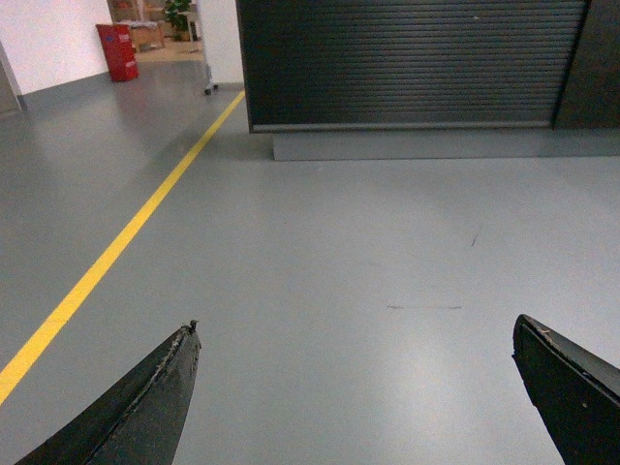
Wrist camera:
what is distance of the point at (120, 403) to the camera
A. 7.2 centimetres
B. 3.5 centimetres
A
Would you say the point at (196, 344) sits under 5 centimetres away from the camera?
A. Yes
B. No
B
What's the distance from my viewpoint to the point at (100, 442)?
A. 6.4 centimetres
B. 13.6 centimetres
A
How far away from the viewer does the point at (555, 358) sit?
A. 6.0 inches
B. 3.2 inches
B
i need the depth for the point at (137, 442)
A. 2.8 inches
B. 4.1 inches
A
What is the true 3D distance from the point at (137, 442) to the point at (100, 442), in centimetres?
0.9 centimetres
